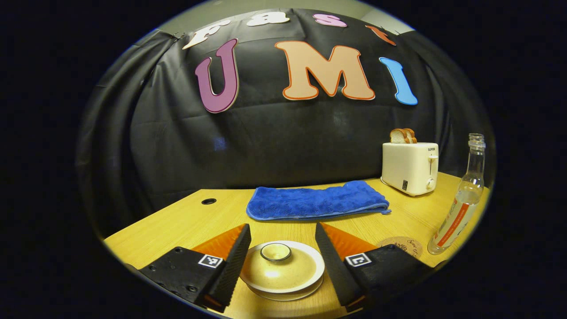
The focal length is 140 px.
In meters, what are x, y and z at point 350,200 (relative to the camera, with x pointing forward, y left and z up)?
(0.273, -0.146, -0.091)

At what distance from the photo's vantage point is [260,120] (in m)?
0.449

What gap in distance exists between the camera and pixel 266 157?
489mm

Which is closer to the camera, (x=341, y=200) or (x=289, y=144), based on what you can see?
(x=341, y=200)

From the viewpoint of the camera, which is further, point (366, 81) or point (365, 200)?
point (366, 81)

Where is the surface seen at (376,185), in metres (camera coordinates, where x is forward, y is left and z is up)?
(0.413, -0.327, -0.089)

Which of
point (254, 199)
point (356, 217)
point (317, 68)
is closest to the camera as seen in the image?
point (356, 217)

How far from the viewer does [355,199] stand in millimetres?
270

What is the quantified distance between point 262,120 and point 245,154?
0.149 m

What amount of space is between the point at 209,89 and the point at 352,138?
22.41 inches

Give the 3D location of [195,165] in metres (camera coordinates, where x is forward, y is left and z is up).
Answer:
(0.517, 0.368, -0.014)

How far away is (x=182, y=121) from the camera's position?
0.475 meters

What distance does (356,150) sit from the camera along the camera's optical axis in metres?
0.450

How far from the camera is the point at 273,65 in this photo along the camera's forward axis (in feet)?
1.260

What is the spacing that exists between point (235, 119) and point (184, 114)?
265 mm

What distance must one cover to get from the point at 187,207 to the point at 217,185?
192 mm

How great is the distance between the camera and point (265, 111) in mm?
438

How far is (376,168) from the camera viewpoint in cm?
46.2

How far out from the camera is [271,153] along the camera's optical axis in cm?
48.3

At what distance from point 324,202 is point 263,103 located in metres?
0.384

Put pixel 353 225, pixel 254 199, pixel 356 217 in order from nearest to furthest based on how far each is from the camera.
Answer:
pixel 353 225
pixel 356 217
pixel 254 199

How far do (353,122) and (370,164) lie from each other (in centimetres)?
18.7
